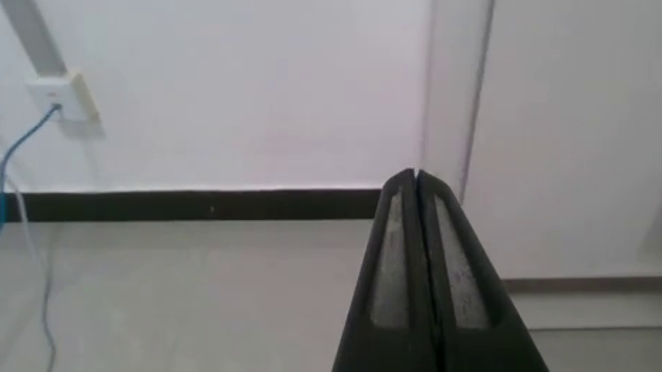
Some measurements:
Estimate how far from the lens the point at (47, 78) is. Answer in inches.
23.9 in.
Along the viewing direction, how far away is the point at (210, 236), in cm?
72.4 cm.
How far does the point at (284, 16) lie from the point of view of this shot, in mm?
558 mm.
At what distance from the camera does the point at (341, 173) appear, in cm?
68.1 cm.
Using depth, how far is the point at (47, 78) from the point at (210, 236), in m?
0.291 m.
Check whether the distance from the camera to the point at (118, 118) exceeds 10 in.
Yes.
